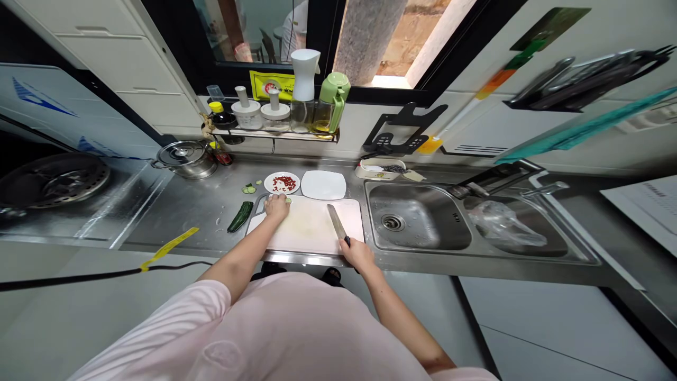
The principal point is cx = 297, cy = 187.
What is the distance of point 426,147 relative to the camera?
1.961ft

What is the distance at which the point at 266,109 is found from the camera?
43.6 cm

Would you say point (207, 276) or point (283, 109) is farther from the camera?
point (283, 109)

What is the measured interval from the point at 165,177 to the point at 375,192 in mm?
944

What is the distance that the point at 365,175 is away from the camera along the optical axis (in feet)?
2.336

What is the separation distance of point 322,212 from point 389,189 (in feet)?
1.327

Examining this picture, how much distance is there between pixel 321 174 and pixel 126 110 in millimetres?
703

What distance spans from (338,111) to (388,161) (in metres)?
0.443

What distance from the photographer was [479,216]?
72.9 centimetres

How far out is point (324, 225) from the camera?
1.923 feet

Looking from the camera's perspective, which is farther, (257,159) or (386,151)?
(257,159)

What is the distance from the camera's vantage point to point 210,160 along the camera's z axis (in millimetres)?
703

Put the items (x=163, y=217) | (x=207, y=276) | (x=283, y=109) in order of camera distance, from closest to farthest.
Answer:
(x=207, y=276) → (x=283, y=109) → (x=163, y=217)

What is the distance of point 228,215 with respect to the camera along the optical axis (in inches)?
24.34

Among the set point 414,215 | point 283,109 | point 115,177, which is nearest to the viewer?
point 283,109

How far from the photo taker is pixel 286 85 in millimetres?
457

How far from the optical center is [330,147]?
0.720m

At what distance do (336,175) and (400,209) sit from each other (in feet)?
1.508

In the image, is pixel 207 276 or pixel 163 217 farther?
pixel 163 217

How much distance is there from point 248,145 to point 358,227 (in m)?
0.606

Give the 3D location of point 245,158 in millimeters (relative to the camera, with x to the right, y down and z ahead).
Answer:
(-243, -179, 788)

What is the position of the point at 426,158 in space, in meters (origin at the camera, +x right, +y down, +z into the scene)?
(0.542, -0.162, 0.706)

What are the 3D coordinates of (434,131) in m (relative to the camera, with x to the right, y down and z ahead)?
(0.447, -0.242, 0.549)
